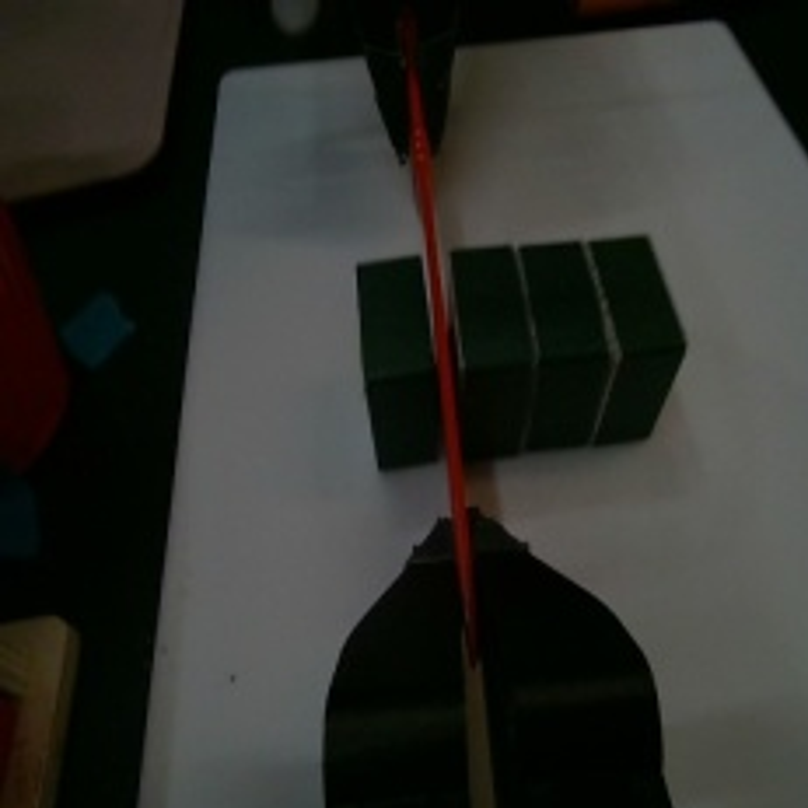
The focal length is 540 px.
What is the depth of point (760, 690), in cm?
14.4
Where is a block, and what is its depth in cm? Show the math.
Location: (397, 341)
Edges: (366, 366), (432, 359)
Size in the image = sqrt((432 - 366)**2 + (366 - 359)**2) = 66 px
True size ~ 1.8 cm
Distance = focal length * true size / size in the image = 540 * 1.8 / 66 = 14.7 cm
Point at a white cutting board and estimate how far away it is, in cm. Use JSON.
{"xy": [746, 547], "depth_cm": 16.1}
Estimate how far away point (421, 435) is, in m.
0.162
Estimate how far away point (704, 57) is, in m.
0.270
